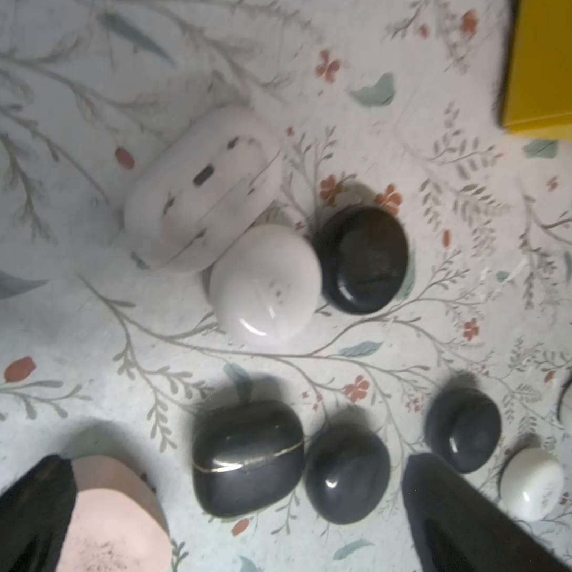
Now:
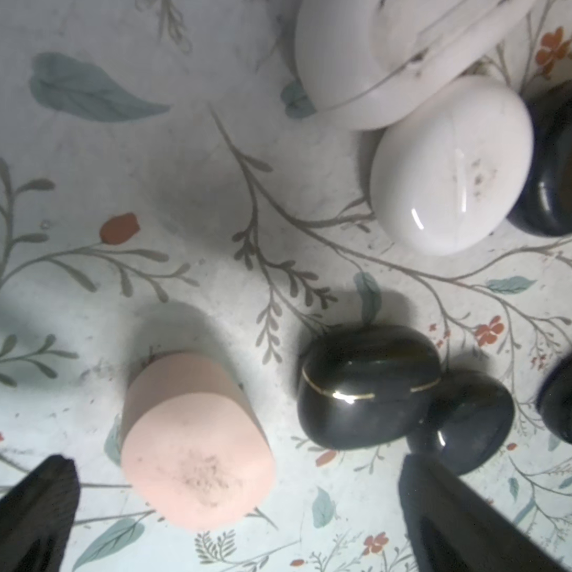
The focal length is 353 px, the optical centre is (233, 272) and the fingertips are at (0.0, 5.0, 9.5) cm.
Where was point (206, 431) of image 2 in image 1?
[98, 521]
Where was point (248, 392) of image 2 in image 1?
[150, 479]
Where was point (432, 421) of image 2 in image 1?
[319, 475]
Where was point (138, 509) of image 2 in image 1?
out of view
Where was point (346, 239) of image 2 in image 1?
[208, 341]
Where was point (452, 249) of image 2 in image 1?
[286, 338]
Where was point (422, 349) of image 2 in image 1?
[286, 417]
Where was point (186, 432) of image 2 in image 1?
[80, 525]
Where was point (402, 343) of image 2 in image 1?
[267, 416]
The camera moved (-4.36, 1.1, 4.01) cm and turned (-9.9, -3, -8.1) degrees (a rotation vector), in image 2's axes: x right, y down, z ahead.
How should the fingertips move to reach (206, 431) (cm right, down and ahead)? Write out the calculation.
Same point in image 1: (98, 521)
Lens distortion: small
Without the rotation = (98, 521) rotated by (9.9, 3, 8.1) degrees = (104, 418)
Disparity in x = 104 - 206 = -102 px
Pixels from centre = 104 - 233 = -129 px
Depth = (focal length * move right - pixels from centre * move ahead) / disparity = (353 * (-4.36) - (-129) * 4.01) / (-102) = (-1539.08 - (-517.29)) / (-102) = -1021.79 / (-102) = 10.0 cm
Right of the camera ≈ -0.8 cm
Down from the camera ≈ 4.2 cm
From the fingertips = (right, down, depth) - fingertips = (-0.8, 4.2, 10.0) - (0.0, 5.0, 9.5) = (-0.8, -0.8, 0.5) cm
Between the fingers? maybe
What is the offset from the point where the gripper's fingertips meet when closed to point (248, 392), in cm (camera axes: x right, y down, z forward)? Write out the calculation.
Same point in image 1: (150, 479)
Lens distortion: small
Without the rotation = (150, 479) rotated by (9.9, 3, 8.1) degrees = (153, 391)
Disparity in x = 153 - 248 = -95 px
Pixels from centre = 153 - 233 = -80 px
Depth = (focal length * move right - pixels from centre * move ahead) / disparity = (353 * (-4.36) - (-80) * 4.01) / (-95) = (-1539.08 - (-320.8)) / (-95) = -1218.28 / (-95) = 12.8 cm
Right of the camera ≈ 0.5 cm
Down from the camera ≈ 4.1 cm
From the fingertips = (right, down, depth) - fingertips = (0.5, 4.1, 12.8) - (0.0, 5.0, 9.5) = (0.5, -0.9, 3.3) cm
Between the fingers? no
